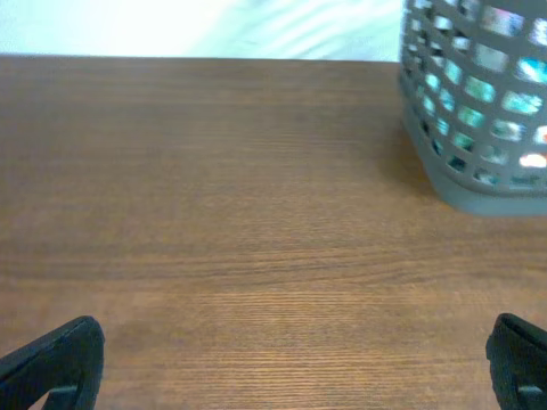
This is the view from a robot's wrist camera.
Estimate depth: pixel (14, 318). I need it in centimetres. -> approx. 26.6cm
If I'm looking through this camera, how far away is pixel (52, 139) in centimetres? -> approx. 42.6cm
Estimate how far from the lens pixel (58, 280) is. I need it in centimetres. -> approx. 28.7cm
What is the direct line distance between pixel (388, 222) and pixel (14, 318) in centimetres? -> approx. 28.8cm
Which is nearer to the camera, would you say: pixel (388, 222) or pixel (81, 166)? -> pixel (388, 222)
